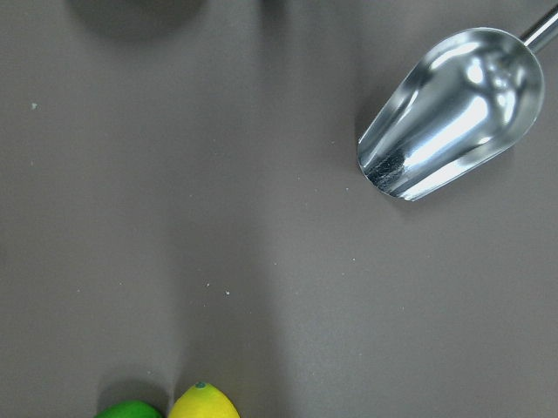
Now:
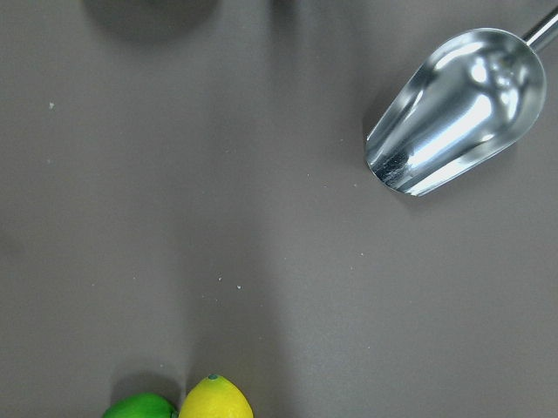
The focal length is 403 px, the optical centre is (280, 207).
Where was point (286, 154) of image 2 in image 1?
[276, 157]
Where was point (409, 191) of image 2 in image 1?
[402, 195]
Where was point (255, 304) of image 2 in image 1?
[244, 310]
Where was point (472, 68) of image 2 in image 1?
[468, 68]
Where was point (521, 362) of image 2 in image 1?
[516, 370]
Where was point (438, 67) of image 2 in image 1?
[432, 67]
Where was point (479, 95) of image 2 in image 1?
[476, 96]
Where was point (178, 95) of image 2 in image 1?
[164, 95]
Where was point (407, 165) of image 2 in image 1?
[401, 167]
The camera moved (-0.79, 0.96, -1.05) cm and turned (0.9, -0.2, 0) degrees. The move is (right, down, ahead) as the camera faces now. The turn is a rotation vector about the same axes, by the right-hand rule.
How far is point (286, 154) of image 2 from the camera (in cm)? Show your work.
Match in image 1: (276, 157)
Lens distortion: small
With the camera's turn undone = (276, 157) rotated by (-0.9, 0.2, 0) degrees = (277, 163)
Shift in x = 277 - 286 = -9 px, too small to triangulate
Estimated depth ≈ 36.7 cm
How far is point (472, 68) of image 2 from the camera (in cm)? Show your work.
Match in image 1: (468, 68)
Lens distortion: small
With the camera's turn undone = (468, 68) rotated by (-0.9, 0.2, 0) degrees = (469, 75)
Shift in y = 75 - 68 = 7 px, too small to triangulate
Estimated depth ≈ 32.7 cm
